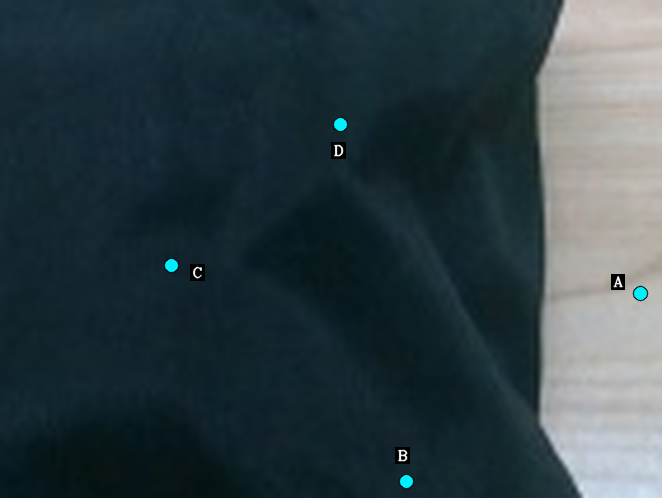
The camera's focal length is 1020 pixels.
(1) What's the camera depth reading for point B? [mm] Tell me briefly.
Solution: That's 136 mm.
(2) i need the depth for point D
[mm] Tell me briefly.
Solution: The camera is 150 mm from point D.
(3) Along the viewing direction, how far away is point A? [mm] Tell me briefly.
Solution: About 210 mm.
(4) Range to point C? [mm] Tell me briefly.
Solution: Its depth is about 136 mm.
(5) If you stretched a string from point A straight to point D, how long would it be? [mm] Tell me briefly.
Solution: ~86 mm
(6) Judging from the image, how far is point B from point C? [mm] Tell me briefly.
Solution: Estimated: 40 mm.
